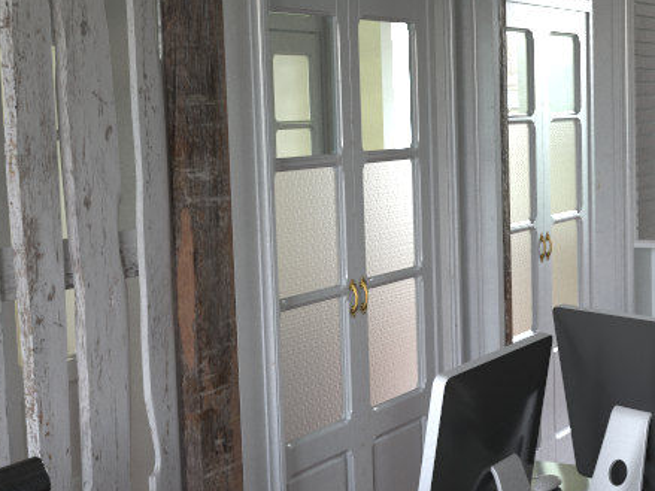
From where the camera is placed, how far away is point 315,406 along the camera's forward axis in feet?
13.4

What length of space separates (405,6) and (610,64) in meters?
0.73

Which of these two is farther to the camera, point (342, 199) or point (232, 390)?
point (342, 199)

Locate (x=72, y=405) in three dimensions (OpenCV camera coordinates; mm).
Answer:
(-1019, 640, 5359)

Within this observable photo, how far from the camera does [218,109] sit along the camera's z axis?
3.52m

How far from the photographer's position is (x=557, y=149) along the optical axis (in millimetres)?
5676

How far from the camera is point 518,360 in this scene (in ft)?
8.19

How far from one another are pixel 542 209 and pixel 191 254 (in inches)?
95.3

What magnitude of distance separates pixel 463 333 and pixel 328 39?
1.29 m

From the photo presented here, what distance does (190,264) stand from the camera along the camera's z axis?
11.3 feet

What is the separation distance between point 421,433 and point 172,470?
1.42m

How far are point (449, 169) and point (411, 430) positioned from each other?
0.93 metres

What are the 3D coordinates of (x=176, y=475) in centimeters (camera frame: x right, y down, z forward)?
(-39, 60, 348)

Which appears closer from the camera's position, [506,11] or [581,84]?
[506,11]

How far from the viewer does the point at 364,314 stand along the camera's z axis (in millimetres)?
4281

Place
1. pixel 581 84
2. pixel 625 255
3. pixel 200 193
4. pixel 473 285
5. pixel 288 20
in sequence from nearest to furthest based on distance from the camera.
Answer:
1. pixel 200 193
2. pixel 288 20
3. pixel 625 255
4. pixel 473 285
5. pixel 581 84

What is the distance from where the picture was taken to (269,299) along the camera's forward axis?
372 cm

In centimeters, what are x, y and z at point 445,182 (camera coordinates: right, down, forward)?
(42, -22, 467)

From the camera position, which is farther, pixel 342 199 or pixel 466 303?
pixel 466 303

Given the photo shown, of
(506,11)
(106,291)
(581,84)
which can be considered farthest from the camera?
(581,84)

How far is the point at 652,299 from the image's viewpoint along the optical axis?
465 centimetres

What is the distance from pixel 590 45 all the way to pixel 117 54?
6.89 ft

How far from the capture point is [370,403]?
436 cm
